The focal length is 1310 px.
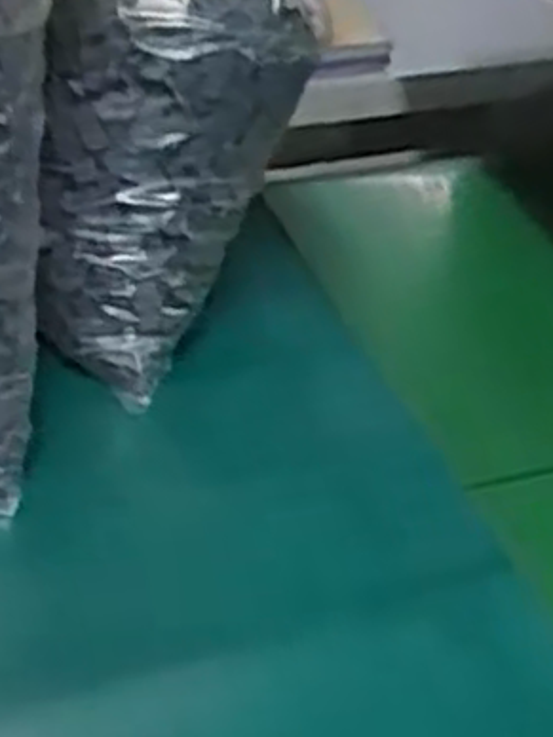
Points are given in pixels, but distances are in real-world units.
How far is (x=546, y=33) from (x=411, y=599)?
20.88 inches

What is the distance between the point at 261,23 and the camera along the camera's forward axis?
1.761 ft

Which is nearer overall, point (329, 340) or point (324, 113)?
point (329, 340)

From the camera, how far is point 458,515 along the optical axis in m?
0.54

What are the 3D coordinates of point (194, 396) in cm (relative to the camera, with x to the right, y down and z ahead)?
(-3.7, 1.3, 59.1)

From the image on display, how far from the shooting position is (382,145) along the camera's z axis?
0.86 metres

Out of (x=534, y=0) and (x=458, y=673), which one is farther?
(x=534, y=0)

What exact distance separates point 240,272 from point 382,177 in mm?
179

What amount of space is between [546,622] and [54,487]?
0.20 m

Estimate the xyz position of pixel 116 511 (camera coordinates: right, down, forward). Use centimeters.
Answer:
(-6.6, 5.9, 53.7)

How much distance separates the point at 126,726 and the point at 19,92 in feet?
0.76

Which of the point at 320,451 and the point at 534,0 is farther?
the point at 534,0

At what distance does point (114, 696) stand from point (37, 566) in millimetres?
73

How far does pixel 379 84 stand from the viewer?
837mm

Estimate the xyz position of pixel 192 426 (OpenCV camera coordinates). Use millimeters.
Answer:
(-37, 26, 579)

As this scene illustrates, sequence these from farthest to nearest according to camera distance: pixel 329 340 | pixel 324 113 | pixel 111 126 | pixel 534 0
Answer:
1. pixel 534 0
2. pixel 324 113
3. pixel 329 340
4. pixel 111 126

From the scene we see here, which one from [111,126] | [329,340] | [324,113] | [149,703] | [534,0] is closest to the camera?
[149,703]

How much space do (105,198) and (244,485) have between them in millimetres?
136

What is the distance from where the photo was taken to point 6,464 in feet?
1.71

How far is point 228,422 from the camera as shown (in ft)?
1.91

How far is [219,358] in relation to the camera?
60.9 centimetres

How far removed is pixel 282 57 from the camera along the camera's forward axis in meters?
0.55

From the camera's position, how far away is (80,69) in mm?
531
